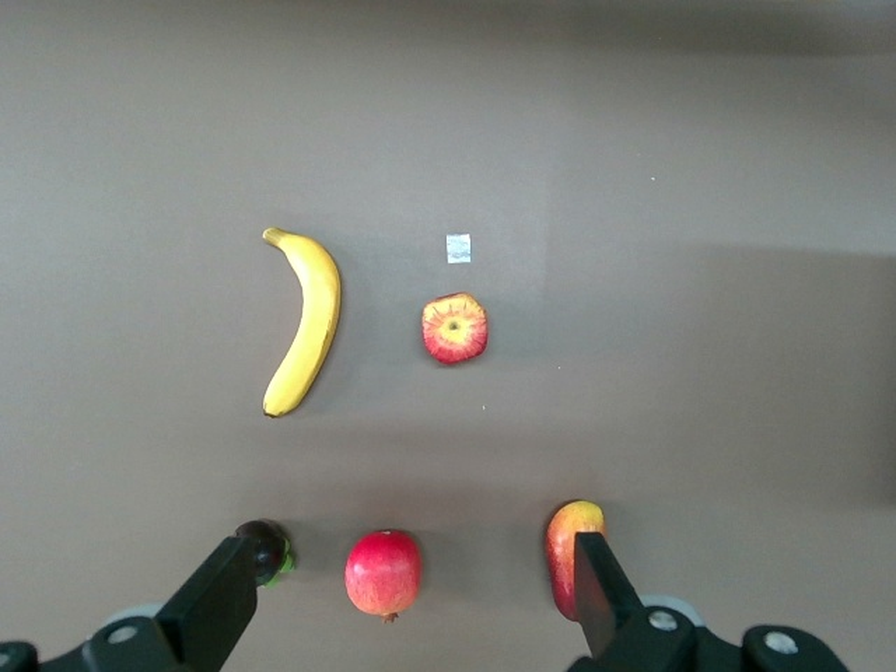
In reality, the pomegranate at pixel (384, 566) is 73 mm wide.
distance from the apple at pixel (577, 517) to the banana at pixel (315, 269) is roughly 357 mm
